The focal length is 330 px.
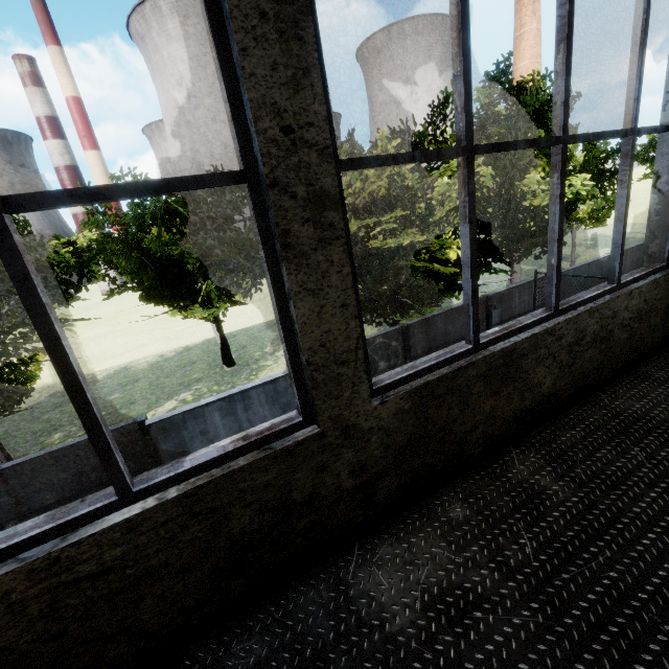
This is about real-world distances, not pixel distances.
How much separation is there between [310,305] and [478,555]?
1769mm

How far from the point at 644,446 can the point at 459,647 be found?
2.07 metres

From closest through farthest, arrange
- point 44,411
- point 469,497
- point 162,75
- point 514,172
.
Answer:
point 469,497, point 514,172, point 44,411, point 162,75

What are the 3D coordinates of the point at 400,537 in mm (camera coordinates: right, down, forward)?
(429, 1315, 2164)

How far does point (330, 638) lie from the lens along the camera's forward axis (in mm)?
1714

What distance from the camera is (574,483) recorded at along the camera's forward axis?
7.62 ft

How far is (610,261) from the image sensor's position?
308 cm

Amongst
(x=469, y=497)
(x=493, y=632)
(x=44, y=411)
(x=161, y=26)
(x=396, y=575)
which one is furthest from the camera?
(x=161, y=26)

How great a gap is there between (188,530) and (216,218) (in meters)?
16.0

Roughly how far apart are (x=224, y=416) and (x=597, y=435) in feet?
18.3

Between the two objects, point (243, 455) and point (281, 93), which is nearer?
point (281, 93)

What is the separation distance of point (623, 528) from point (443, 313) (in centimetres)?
690

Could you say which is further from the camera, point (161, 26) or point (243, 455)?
point (161, 26)

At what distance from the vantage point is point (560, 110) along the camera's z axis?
7.48 feet

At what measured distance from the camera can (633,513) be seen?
6.73ft

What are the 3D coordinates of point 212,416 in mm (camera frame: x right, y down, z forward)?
(-2260, 1523, 6207)

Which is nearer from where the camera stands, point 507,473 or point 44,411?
point 507,473

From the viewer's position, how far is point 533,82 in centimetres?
1409

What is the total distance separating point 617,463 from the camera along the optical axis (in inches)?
95.2

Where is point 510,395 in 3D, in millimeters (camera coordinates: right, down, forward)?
(1368, 475, 2598)

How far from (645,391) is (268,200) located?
12.3 ft

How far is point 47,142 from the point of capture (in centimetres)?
5600

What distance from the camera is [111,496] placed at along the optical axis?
60.7 inches
